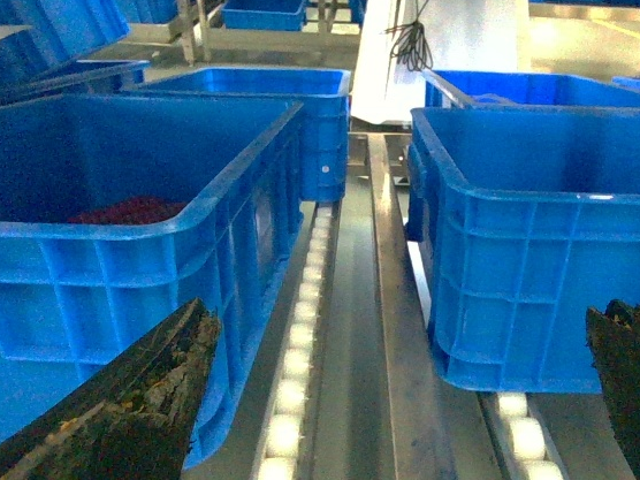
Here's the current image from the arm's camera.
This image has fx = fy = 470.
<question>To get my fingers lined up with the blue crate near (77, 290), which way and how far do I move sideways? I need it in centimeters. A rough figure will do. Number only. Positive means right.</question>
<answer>-16</answer>
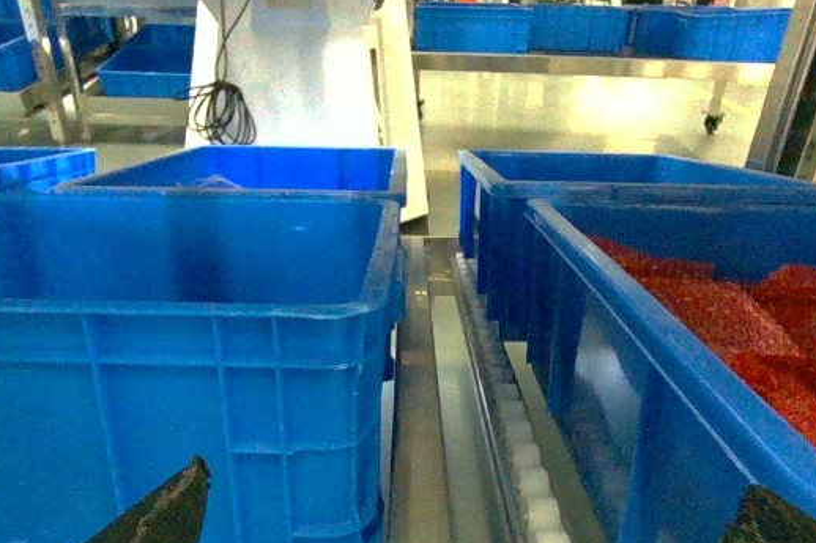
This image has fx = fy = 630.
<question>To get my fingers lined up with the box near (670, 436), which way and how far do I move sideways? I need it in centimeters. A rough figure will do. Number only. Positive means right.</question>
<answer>12</answer>
